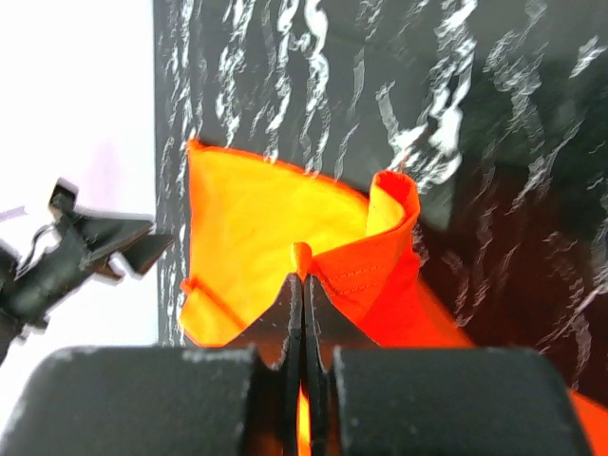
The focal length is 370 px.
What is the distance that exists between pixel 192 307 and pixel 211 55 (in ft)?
1.20

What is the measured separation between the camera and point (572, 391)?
8.93 inches

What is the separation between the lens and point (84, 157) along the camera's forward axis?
2.013ft

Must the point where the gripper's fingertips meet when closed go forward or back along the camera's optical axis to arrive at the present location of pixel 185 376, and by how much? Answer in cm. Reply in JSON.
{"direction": "back", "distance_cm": 11.7}

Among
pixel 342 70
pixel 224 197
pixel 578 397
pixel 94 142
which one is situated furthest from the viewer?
pixel 94 142

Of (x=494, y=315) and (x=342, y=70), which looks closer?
(x=494, y=315)

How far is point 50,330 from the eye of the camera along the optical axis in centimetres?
68.0

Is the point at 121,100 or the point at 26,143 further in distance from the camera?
the point at 121,100

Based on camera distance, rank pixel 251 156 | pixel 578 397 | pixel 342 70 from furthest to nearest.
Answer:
1. pixel 251 156
2. pixel 342 70
3. pixel 578 397

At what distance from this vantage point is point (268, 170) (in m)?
0.41

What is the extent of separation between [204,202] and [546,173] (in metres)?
0.43

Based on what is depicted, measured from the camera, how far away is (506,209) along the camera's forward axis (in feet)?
0.79

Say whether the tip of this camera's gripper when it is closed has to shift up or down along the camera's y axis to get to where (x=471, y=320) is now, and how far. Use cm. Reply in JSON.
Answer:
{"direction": "down", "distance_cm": 4.5}

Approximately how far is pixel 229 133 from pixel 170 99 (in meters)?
0.18

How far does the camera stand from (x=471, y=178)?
253 millimetres

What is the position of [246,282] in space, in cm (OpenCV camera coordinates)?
(-7.9, 6.5, 48.3)

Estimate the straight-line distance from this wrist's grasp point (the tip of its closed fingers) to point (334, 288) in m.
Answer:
0.02

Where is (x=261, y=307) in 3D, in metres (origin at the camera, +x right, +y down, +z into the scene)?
(-0.057, 0.094, 0.464)

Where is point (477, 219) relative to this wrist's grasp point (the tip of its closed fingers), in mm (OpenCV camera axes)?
(118, -28, 105)

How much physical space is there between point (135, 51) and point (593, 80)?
635mm

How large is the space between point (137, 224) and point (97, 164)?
0.27 meters

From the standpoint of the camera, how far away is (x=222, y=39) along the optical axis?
44.6 cm

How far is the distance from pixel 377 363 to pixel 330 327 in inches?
2.30

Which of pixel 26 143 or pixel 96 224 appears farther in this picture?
pixel 26 143

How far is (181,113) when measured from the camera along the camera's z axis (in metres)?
0.55

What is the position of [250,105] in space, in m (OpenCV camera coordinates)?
(-0.066, -0.144, 0.424)

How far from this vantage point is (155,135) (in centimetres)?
63.7
